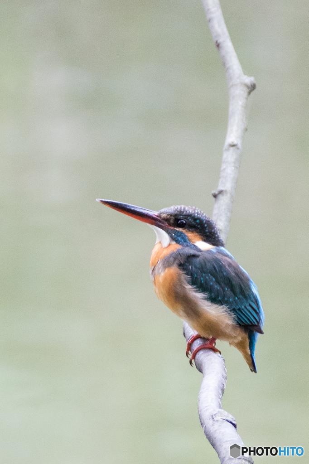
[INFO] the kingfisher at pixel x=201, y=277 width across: 4.7 centimetres.
